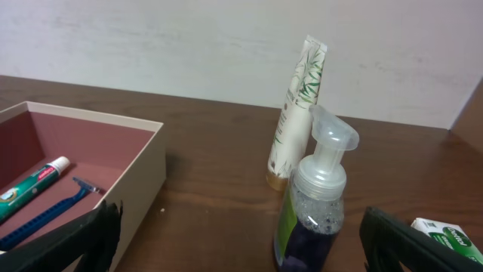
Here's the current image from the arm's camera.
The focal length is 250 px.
The white leaf-printed tube seen at (292,132) lies roughly 227 millimeters from the fingertips.
Moving straight along its axis, the tool tip reaches the level of the green packet seen at (447,233) after 141 millimeters.
Aligning the claw with the green packet seen at (447,233) in the gripper frame takes 242 millimeters right and 151 millimeters down.
